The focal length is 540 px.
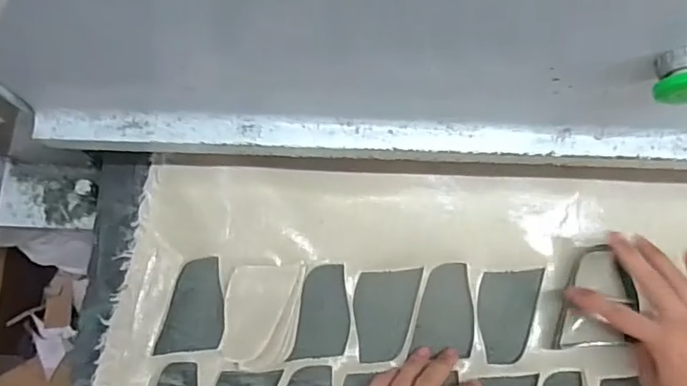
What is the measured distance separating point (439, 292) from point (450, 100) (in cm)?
23.7

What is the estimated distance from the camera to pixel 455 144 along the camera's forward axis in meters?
0.45

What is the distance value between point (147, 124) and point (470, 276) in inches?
12.81

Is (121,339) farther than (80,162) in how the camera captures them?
No

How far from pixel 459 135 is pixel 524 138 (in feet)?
0.18

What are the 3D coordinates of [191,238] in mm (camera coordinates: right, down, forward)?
(-147, 44, 526)

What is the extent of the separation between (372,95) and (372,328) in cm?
27.5

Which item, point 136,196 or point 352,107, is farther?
point 352,107

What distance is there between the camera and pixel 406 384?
47.3 centimetres

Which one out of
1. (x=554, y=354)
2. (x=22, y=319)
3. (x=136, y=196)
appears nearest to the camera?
(x=554, y=354)

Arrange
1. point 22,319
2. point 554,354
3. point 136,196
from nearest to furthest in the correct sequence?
1. point 554,354
2. point 136,196
3. point 22,319

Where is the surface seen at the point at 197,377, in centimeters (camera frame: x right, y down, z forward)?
(-13.6, 17.1, 50.3)

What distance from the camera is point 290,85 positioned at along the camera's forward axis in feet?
2.07

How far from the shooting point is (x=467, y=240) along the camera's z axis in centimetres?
52.4

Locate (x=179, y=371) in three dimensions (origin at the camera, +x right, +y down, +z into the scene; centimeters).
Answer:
(-15.4, 16.8, 50.9)

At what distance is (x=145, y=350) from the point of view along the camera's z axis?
504 mm

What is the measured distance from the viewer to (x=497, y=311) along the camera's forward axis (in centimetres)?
51.6

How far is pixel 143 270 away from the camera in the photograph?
1.725 feet

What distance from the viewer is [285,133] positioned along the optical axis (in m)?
0.46

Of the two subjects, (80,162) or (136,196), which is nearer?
(136,196)

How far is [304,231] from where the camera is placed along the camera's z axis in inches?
21.14

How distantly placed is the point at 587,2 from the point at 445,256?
11.94 inches

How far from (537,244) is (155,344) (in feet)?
1.24
